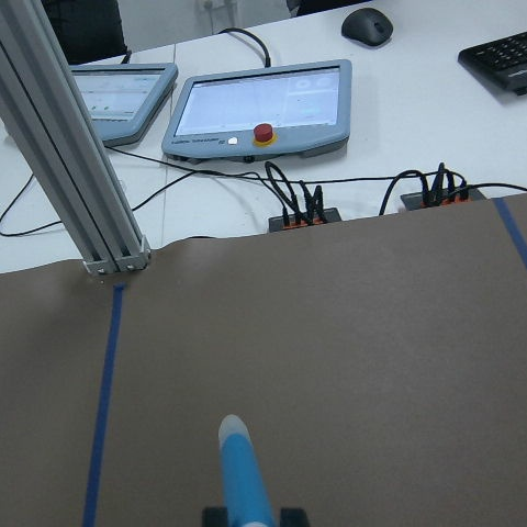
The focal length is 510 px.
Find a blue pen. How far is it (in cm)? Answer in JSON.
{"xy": [247, 504], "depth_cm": 17.0}
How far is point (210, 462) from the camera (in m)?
0.411
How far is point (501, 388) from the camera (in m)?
0.402
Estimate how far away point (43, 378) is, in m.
0.497
